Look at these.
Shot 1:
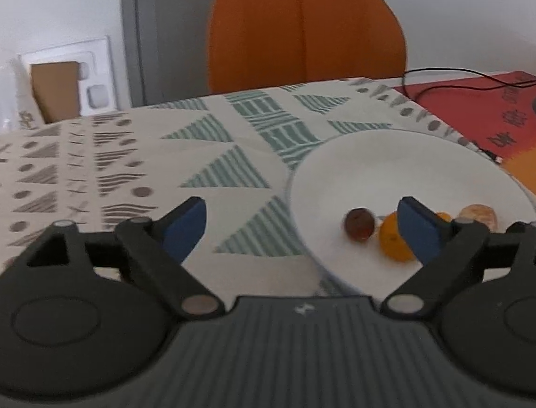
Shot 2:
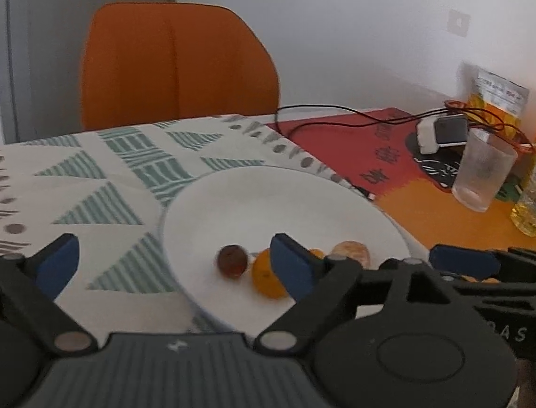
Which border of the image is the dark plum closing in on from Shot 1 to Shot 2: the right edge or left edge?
left edge

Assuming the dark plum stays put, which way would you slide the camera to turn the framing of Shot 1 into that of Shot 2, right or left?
right

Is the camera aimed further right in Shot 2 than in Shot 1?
yes

